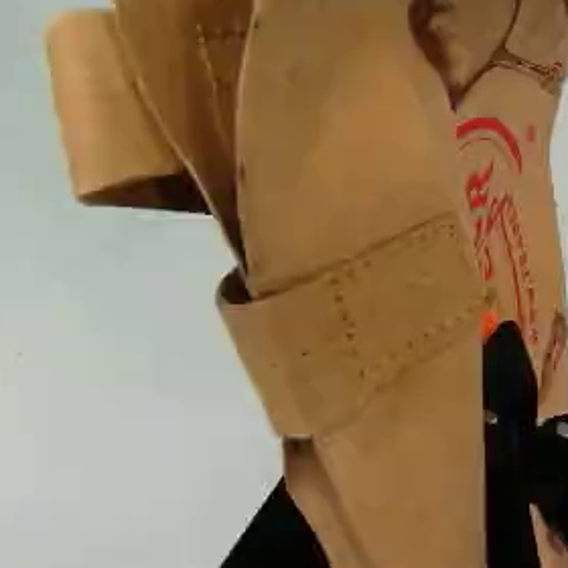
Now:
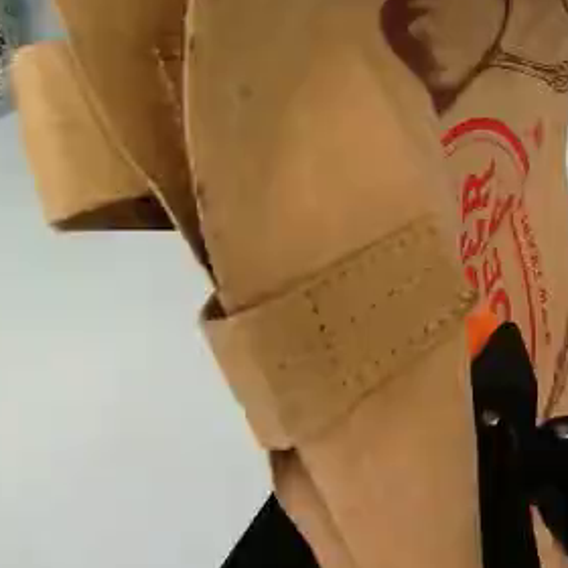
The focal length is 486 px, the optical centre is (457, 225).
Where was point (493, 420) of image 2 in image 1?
on the gripper
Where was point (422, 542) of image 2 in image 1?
moved
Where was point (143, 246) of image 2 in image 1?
out of view
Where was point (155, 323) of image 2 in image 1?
out of view
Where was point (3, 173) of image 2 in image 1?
out of view
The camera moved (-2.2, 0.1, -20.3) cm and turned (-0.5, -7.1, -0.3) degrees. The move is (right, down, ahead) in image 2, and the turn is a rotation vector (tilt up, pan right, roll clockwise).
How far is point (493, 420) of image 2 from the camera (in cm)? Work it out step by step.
Same point in image 1: it moves with the camera, so can't triangulate
Estimated depth ≈ 13.0 cm
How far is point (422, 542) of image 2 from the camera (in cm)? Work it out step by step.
Same point in image 1: it moved, so can't triangulate
Estimated depth ≈ 9.8 cm
